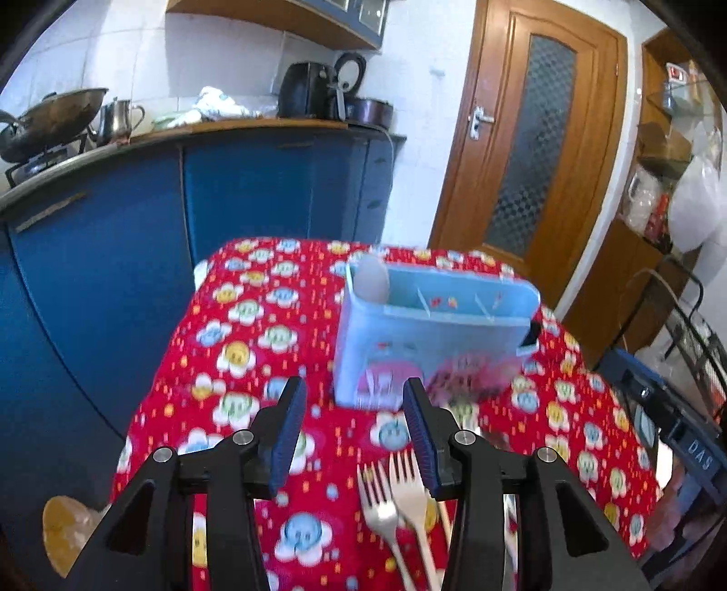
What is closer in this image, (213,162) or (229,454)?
(229,454)

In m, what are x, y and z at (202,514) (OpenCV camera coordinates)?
(-0.109, 0.143, 0.137)

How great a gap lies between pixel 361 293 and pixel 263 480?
13.1 centimetres

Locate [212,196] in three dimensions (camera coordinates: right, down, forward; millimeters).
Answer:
(-324, -257, 531)

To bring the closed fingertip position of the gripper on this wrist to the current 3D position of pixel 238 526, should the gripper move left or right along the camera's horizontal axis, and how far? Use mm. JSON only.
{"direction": "left", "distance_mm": 26}

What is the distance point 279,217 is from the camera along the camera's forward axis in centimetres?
78.3

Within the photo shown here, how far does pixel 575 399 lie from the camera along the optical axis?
26.0 centimetres

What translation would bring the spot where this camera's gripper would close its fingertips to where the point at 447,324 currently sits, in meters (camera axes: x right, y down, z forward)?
(0.062, -0.026, 0.054)

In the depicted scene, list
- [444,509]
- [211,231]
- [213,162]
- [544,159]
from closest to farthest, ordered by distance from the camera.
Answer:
[444,509], [213,162], [211,231], [544,159]

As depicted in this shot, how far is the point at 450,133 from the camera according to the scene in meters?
1.189

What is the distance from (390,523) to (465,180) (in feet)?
4.843

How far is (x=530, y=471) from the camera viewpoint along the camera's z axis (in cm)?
6.1

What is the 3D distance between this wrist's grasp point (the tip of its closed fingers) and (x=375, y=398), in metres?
0.107

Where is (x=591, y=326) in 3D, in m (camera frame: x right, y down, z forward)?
(1.152, 0.075, 1.021)

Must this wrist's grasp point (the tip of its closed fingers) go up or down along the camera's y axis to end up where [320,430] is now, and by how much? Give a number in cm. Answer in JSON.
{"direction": "down", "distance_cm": 6.3}

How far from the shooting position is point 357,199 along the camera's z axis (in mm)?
1197

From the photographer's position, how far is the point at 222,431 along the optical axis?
0.639ft

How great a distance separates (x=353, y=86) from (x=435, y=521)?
1722 mm

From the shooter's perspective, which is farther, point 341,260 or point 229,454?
point 341,260

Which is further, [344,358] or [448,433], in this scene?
[344,358]

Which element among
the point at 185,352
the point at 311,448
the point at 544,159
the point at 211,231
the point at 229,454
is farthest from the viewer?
the point at 544,159

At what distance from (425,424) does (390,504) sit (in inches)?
5.14

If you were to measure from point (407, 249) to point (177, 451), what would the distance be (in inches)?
18.68

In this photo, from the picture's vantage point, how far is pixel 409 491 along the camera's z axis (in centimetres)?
17.7

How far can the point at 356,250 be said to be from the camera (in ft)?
1.578

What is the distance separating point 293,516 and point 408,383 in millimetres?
136

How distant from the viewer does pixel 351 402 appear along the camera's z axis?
0.236 meters
